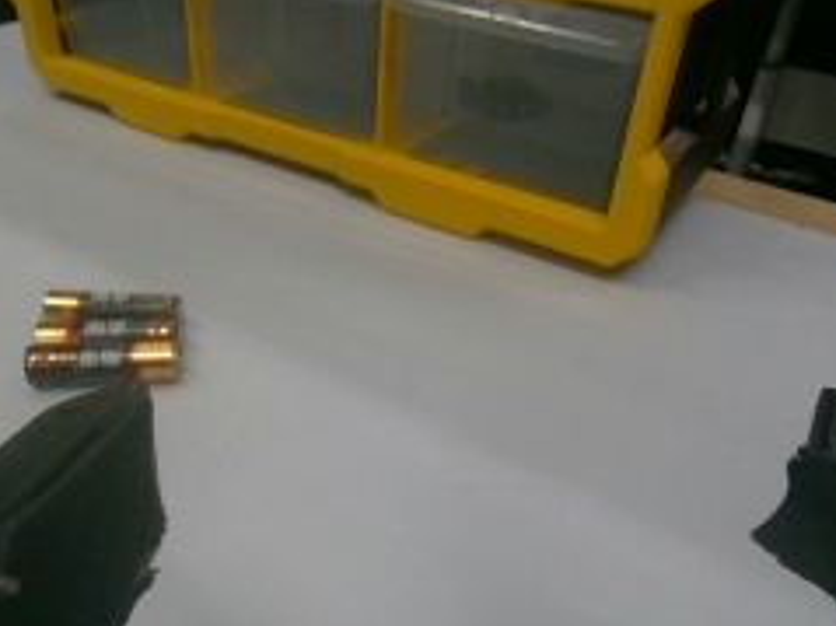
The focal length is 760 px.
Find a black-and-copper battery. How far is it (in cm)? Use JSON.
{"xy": [92, 361], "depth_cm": 25.3}
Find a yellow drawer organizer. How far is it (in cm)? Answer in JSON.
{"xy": [484, 89], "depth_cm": 32.8}
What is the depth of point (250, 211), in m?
0.367
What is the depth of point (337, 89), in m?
0.370
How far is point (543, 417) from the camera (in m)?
0.260
